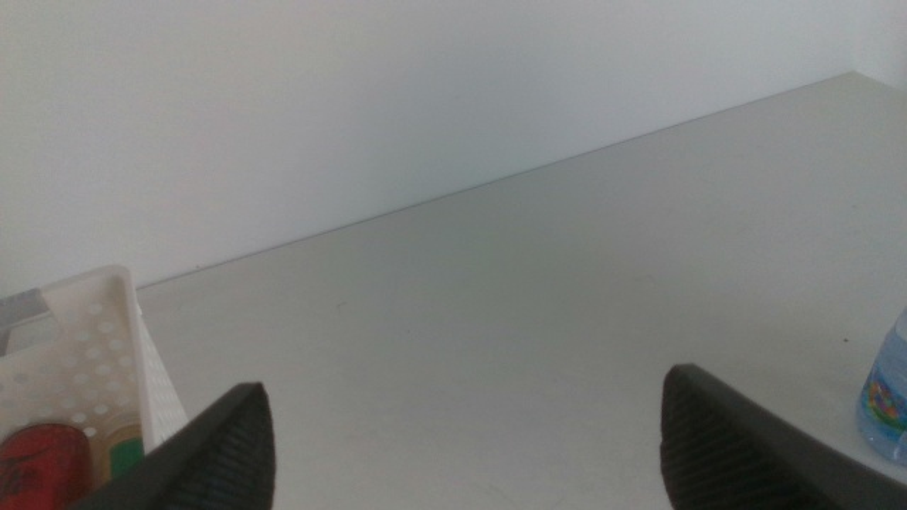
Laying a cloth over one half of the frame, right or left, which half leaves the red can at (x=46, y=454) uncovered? right
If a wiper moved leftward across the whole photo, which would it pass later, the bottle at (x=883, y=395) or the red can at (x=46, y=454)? the red can
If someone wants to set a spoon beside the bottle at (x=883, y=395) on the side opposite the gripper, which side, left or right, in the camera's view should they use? right
